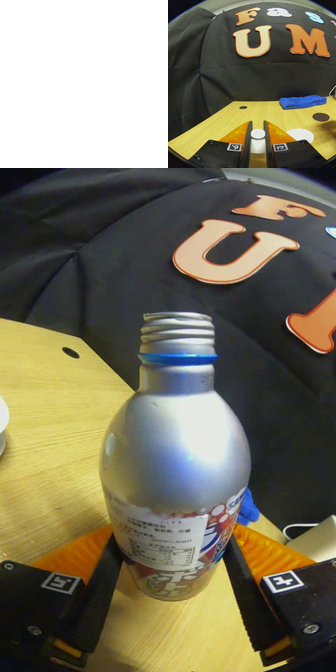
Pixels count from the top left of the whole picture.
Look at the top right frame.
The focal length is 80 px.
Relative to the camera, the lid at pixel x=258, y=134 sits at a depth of 9 cm.
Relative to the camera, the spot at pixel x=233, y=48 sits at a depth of 61 cm.
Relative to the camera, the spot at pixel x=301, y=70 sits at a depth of 51 cm.
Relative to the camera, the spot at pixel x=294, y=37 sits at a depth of 45 cm.
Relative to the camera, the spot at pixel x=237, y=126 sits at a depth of 31 cm.
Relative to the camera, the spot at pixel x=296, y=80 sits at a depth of 55 cm.
